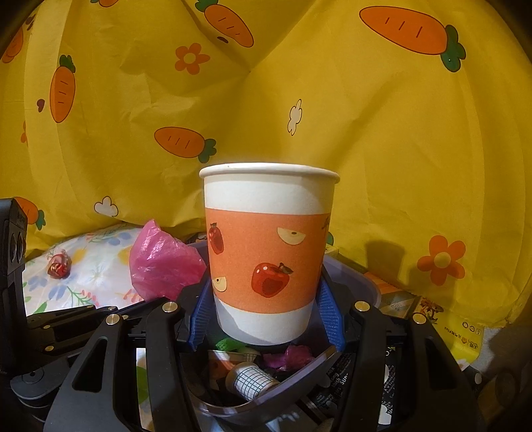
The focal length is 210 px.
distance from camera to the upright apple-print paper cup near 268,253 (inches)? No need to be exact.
3 in
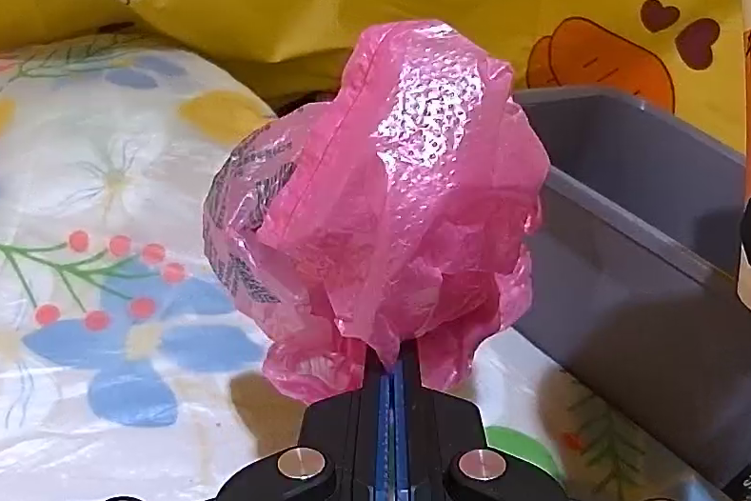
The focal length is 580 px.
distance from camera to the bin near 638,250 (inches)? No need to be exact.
9 in
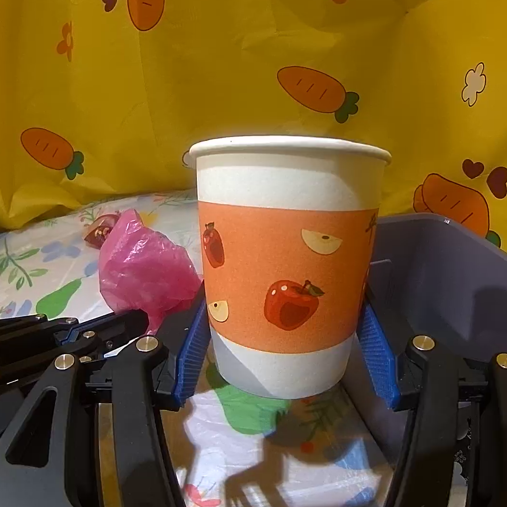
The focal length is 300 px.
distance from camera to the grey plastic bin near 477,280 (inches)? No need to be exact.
12 in
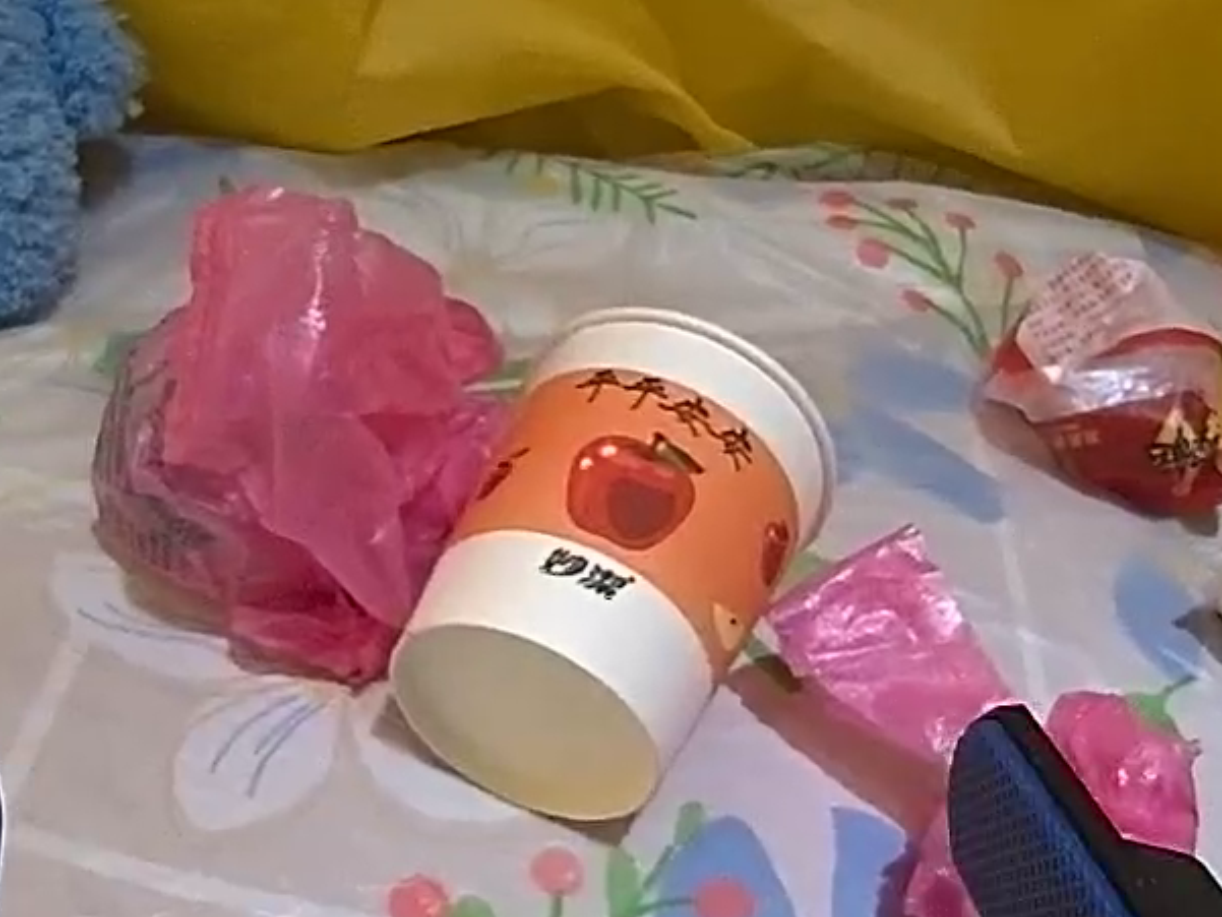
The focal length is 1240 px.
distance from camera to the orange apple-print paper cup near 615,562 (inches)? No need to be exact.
8 in
